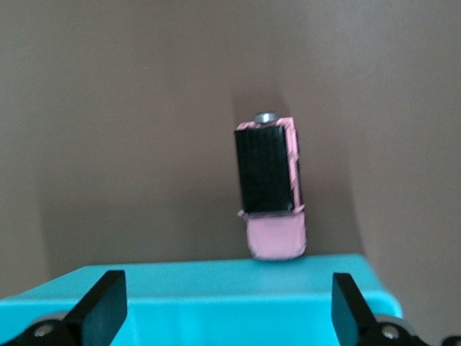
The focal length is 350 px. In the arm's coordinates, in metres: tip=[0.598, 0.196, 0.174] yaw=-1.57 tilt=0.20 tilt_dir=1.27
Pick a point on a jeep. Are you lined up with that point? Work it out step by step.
Jeep: at (271, 182)
Going straight down, the gripper lands at: (270, 216)
Offset right in the image: about 0.002 m
Offset up in the image: about 0.029 m
Image right, in the arm's axes = (cos(yaw), sin(yaw)) = (cos(-1.57), sin(-1.57)) = (0.001, -1.000)
Image up, in the arm's axes = (-sin(yaw), cos(yaw)) = (1.000, 0.001)
Move = offset right * image right + offset up * image up = 0.002 * (0.001, -1.000) + 0.029 * (1.000, 0.001) = (0.029, -0.002) m
New position = tip + move = (0.598, 0.196) + (0.029, -0.002) = (0.627, 0.194) m
Distance to move = sqrt(0.029^2 + (-0.002)^2) = 0.029 m
Lined up (within 0.02 m)? 0.029 >= 0.02, so no
